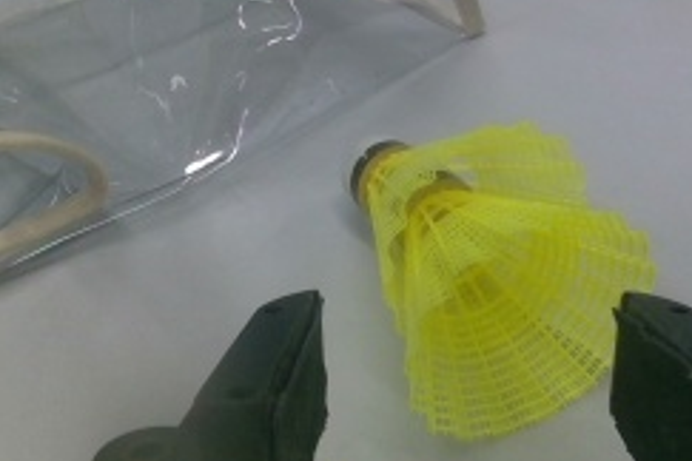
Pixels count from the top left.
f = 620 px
Prompt: How wide do my fingers need to spread to hold the yellow shuttlecock located at (x=511, y=263), in cm? Roughly is fine.
Response: 6 centimeters.

